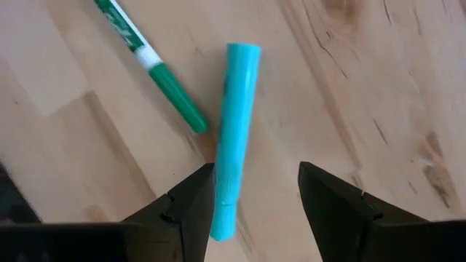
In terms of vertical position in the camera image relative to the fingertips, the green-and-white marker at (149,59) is further up.
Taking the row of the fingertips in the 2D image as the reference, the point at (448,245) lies below it.
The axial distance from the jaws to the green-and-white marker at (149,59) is 2in.
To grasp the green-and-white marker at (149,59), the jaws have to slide left.
